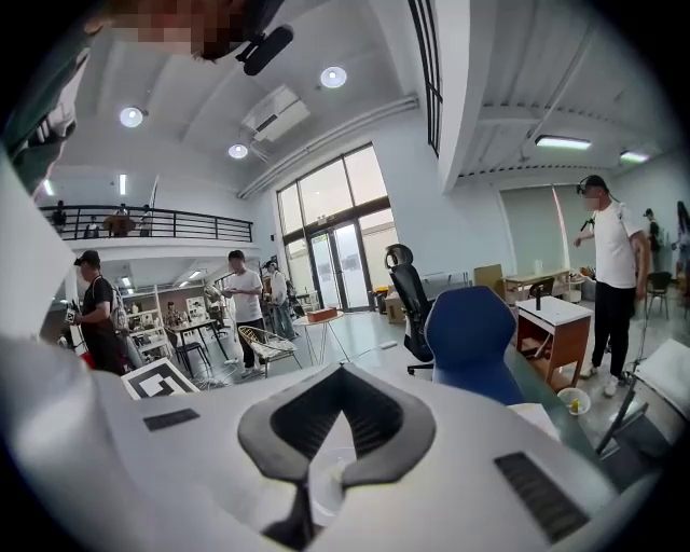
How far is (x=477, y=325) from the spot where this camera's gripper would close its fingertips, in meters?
0.837

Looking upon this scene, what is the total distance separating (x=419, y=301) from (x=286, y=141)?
548.0 centimetres

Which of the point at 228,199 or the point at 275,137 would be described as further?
the point at 228,199

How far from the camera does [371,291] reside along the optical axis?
12.346ft

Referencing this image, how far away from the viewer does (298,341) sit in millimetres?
2699

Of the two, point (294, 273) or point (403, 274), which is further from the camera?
point (294, 273)

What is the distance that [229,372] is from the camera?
179.9 centimetres

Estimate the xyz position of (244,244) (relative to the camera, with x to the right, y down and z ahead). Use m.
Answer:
(-3.113, -1.140, 4.439)

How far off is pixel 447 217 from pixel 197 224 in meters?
6.089

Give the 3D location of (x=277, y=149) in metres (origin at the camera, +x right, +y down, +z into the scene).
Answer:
(-2.063, -3.987, 3.899)

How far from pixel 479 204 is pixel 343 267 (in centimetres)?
340.1

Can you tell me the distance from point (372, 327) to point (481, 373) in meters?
2.261

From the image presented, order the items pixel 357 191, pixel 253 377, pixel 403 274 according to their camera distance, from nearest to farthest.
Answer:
pixel 403 274 < pixel 253 377 < pixel 357 191

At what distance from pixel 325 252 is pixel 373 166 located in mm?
2587

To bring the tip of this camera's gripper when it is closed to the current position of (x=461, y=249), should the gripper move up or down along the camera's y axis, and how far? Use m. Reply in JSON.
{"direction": "up", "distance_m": 0.677}

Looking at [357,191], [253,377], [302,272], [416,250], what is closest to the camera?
[253,377]

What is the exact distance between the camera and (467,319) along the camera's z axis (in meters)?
0.668

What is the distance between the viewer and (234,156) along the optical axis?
3114mm

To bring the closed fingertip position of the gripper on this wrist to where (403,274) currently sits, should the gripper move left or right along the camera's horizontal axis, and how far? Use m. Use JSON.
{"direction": "right", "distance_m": 0.365}

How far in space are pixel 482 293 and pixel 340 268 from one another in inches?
145.40

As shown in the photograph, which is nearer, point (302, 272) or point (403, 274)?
point (403, 274)

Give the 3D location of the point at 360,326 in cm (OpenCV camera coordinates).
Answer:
(27.1, 83.5, 296.7)

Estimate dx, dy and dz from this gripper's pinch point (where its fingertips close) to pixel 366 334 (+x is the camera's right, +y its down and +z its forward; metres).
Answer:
(0.325, 0.799, 2.411)

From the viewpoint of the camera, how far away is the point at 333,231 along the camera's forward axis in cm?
419.7

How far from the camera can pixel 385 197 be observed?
3.527m

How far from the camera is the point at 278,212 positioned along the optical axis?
4.703 m

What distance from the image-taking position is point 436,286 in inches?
108.79
